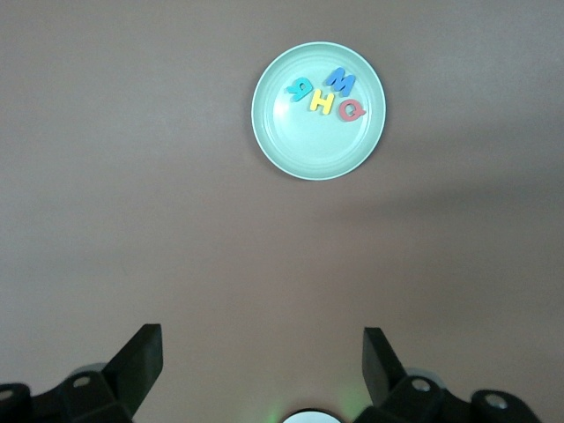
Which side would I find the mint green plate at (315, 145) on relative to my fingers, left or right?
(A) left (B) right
B

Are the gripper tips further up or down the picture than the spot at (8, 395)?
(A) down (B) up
B

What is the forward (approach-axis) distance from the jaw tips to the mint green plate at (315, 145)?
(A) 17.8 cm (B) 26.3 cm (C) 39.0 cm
C

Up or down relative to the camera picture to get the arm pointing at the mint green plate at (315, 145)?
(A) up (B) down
A

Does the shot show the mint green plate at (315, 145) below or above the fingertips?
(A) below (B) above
B

